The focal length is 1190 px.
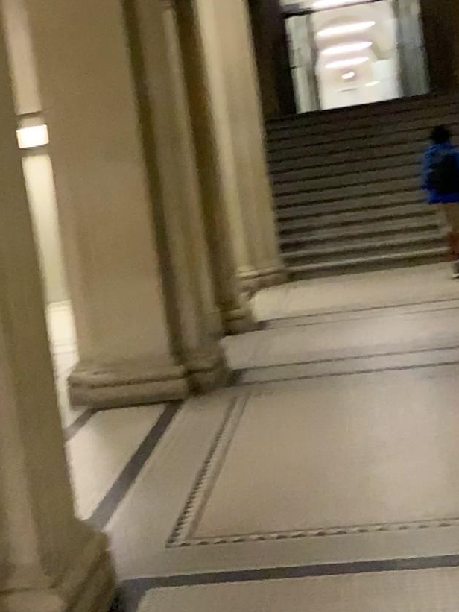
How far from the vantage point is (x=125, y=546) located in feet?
16.2

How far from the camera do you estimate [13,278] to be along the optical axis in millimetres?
4095

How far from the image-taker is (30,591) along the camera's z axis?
13.1ft

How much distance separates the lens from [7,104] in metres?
4.16

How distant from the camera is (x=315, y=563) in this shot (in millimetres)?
4558

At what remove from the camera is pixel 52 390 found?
441 centimetres
